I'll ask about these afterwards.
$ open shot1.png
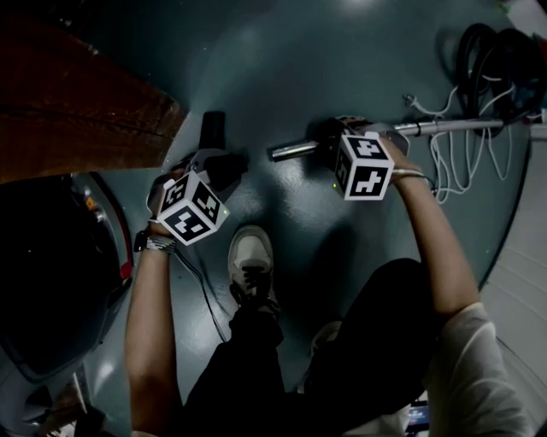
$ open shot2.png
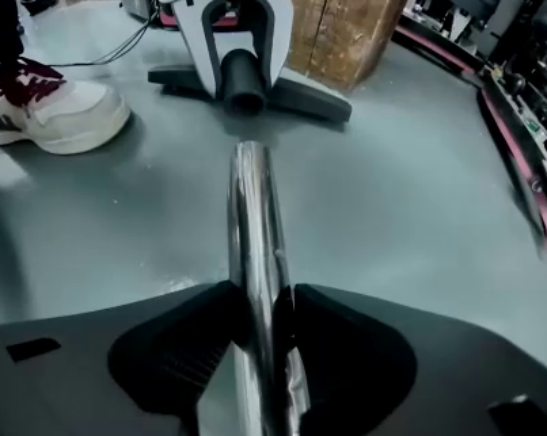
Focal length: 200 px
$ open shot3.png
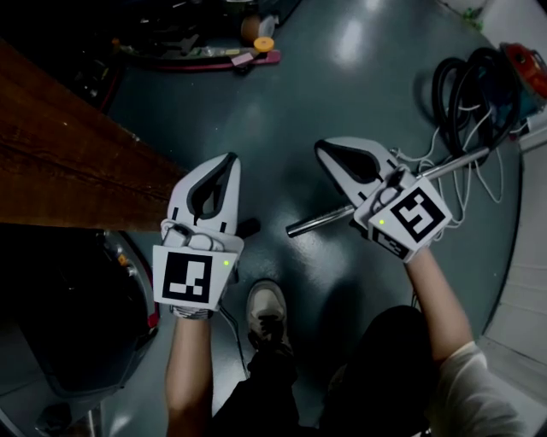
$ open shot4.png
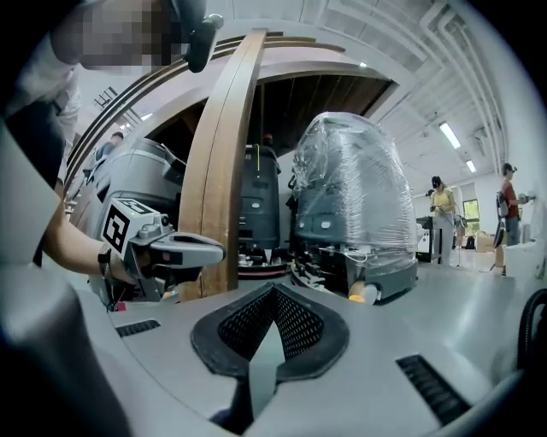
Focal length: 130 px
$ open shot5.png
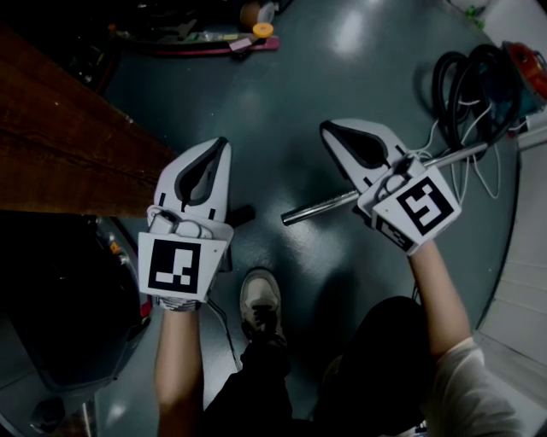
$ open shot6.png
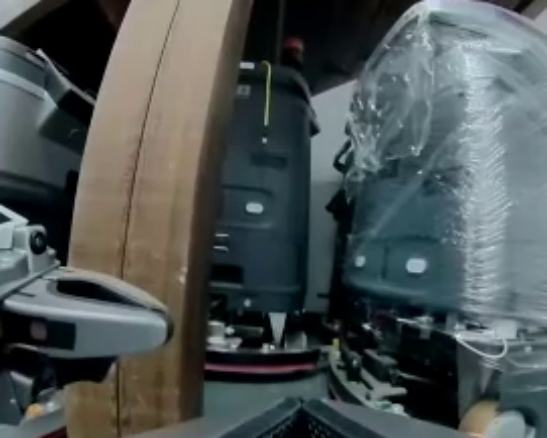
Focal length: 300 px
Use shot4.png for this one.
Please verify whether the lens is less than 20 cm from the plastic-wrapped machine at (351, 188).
nope
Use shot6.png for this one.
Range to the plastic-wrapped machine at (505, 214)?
Roughly 46.0 cm.
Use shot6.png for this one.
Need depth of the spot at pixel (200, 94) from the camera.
Depth: 36.8 cm.
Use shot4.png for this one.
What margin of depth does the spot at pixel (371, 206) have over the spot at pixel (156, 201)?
The spot at pixel (371, 206) sits 10.1 cm further back.
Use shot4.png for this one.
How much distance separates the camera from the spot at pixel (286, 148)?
About 182.8 cm from the camera.
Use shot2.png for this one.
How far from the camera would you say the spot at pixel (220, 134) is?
About 21.1 cm from the camera.
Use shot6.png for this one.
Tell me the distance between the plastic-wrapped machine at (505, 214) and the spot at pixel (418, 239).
That's roughly 18.3 cm.
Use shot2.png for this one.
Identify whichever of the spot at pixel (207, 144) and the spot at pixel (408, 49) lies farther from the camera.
the spot at pixel (408, 49)
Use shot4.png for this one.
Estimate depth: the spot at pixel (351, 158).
I'd estimate 51.9 cm.
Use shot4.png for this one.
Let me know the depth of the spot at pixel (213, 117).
Looks like 35.4 cm.
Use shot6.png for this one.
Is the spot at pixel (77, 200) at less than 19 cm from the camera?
nope
